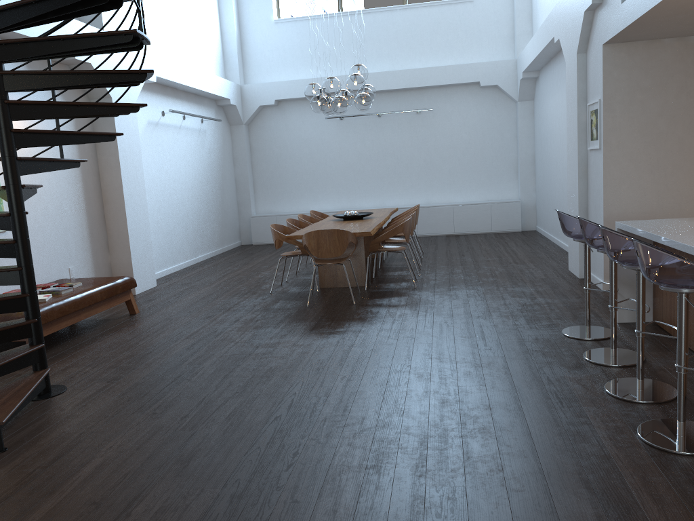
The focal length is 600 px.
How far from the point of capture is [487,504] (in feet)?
8.32

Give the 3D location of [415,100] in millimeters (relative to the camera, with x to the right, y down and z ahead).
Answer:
(1413, -3292, 12343)

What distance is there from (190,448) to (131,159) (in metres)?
5.67

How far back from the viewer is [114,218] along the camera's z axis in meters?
7.83

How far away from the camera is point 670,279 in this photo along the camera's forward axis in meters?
2.75

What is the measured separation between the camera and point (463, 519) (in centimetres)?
244

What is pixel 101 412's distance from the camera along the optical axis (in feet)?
12.7

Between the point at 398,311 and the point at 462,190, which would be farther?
the point at 462,190

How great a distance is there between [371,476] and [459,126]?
1041 centimetres

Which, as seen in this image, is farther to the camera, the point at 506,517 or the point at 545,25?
the point at 545,25

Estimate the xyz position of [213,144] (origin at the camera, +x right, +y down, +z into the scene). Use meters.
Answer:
(-2.61, -2.27, 11.71)

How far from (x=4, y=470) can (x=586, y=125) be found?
635 cm

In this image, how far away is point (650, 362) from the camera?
410 cm

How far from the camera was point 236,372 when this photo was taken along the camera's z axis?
14.8 ft

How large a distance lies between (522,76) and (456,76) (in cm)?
138

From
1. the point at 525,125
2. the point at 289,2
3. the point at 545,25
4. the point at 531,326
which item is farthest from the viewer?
the point at 289,2

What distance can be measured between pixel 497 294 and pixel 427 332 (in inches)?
63.4

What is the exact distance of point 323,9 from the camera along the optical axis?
12672 mm

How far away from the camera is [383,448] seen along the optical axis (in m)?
3.10

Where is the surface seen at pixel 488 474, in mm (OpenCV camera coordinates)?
(656, 988, 2777)

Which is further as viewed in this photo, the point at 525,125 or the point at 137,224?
the point at 525,125

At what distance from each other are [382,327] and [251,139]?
8.53 m

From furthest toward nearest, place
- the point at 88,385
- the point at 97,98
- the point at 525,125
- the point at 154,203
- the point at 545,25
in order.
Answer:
1. the point at 525,125
2. the point at 154,203
3. the point at 545,25
4. the point at 97,98
5. the point at 88,385
